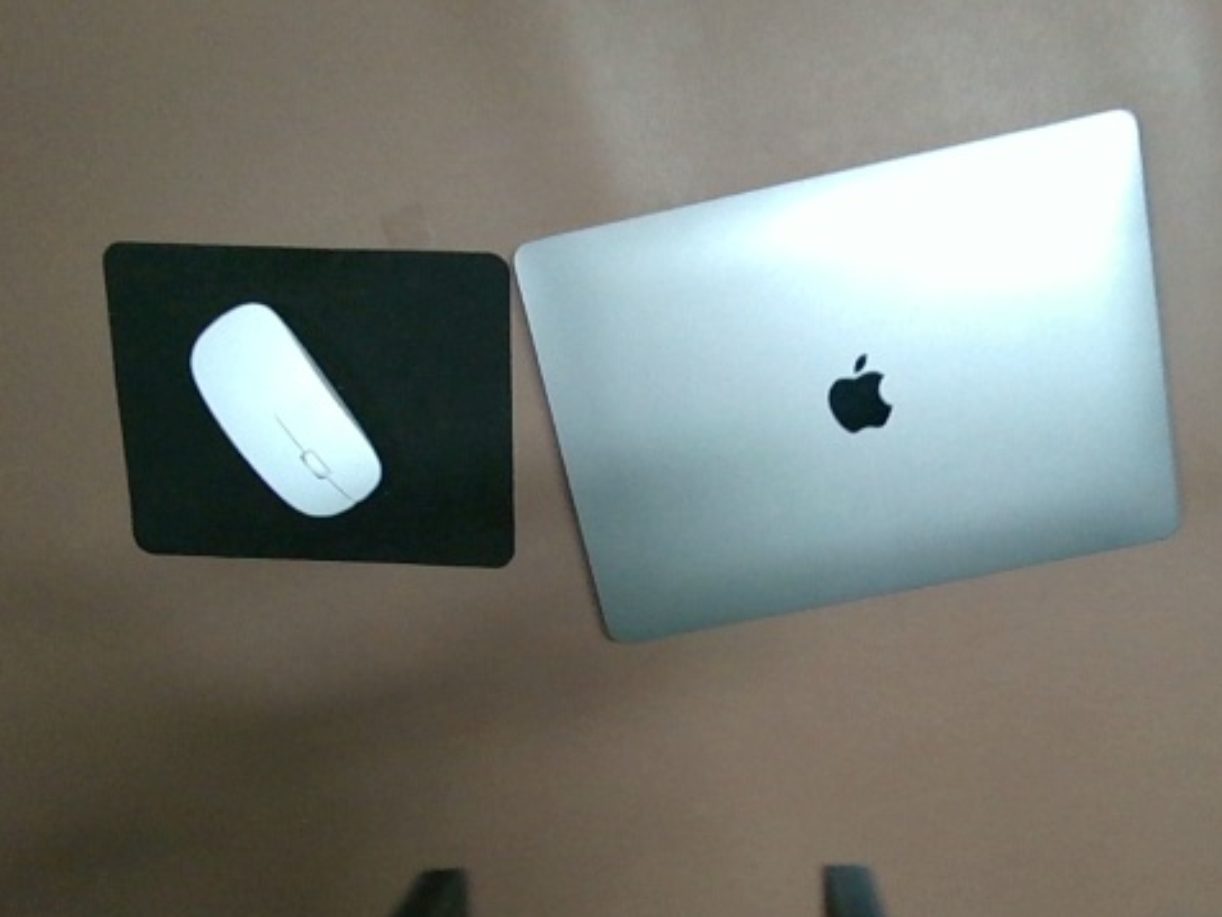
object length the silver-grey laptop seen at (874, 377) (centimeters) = 30.3
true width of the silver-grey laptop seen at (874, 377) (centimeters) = 20.9
